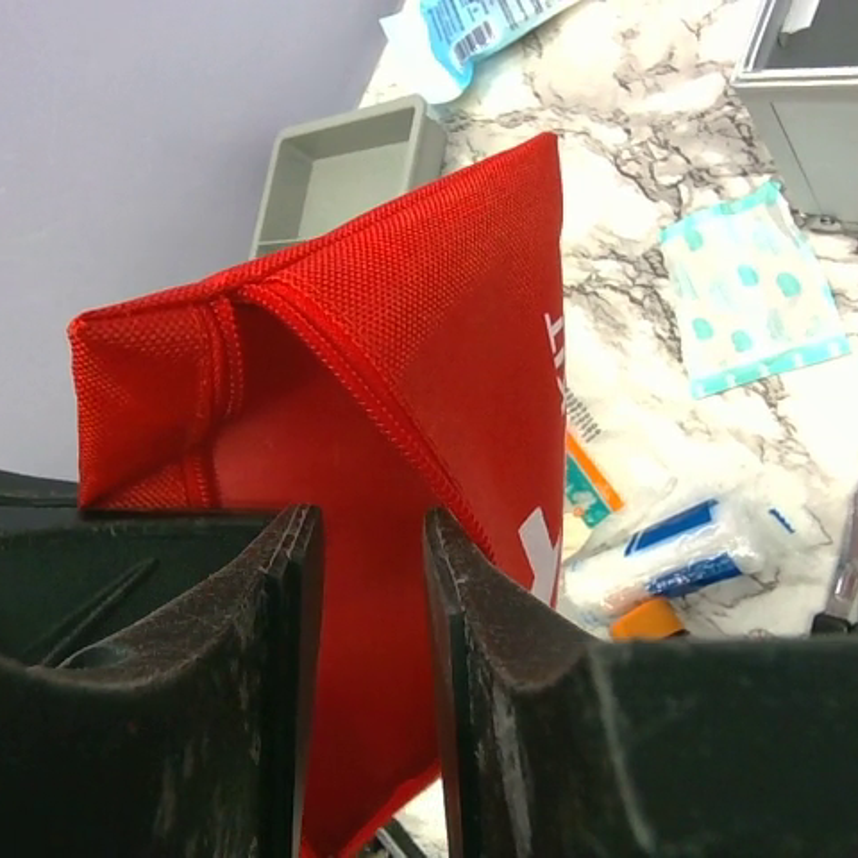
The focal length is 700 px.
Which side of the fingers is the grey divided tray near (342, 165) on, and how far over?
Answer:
32 mm to the left
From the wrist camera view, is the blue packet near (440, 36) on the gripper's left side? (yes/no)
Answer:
no
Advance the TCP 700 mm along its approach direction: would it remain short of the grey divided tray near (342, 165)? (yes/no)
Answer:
no
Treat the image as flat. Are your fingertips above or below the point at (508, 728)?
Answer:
above
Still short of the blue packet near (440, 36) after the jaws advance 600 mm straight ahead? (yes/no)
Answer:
no
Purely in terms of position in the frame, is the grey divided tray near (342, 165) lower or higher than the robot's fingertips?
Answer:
higher
